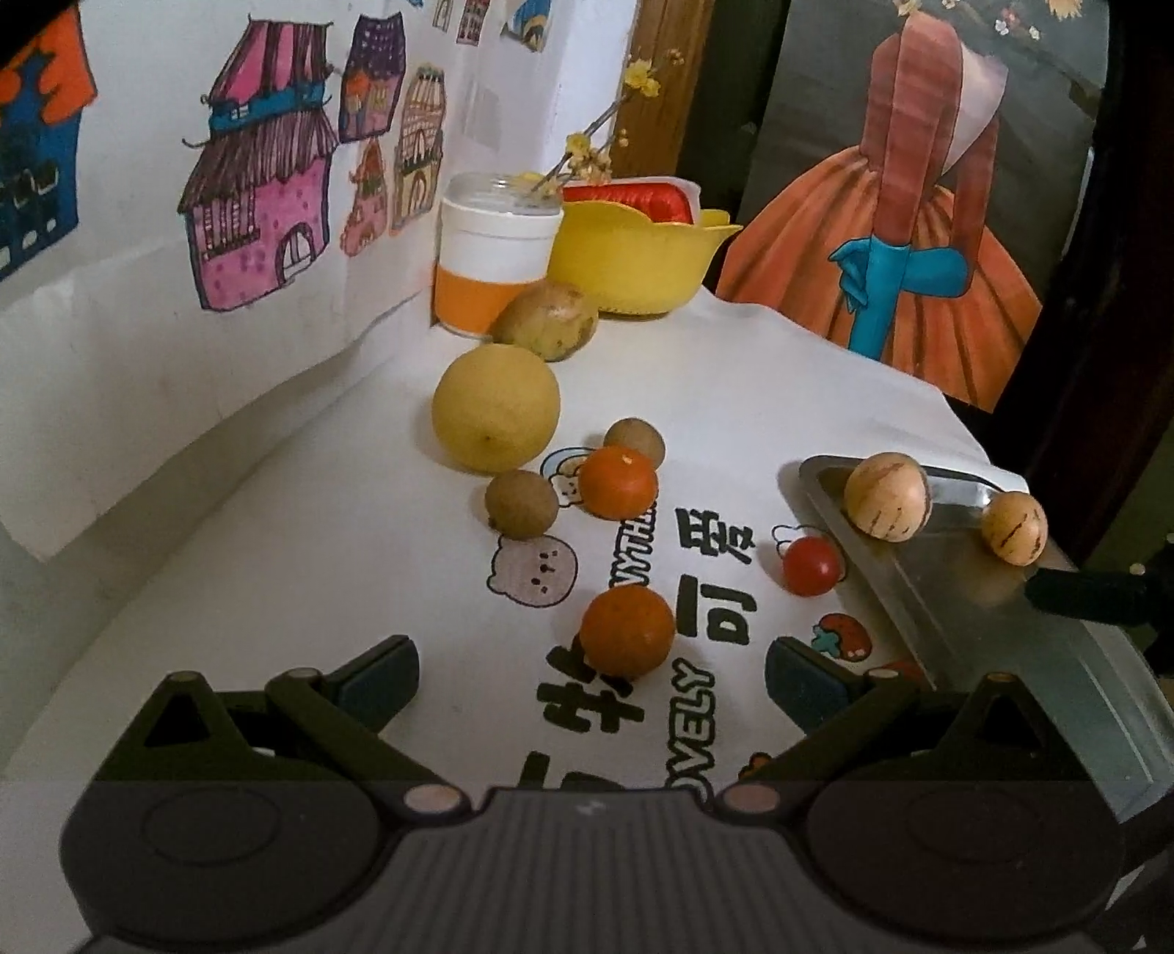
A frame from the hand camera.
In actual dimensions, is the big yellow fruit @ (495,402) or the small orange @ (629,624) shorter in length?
small orange
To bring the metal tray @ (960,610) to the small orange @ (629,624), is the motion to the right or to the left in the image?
left
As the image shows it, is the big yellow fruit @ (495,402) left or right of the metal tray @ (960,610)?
left
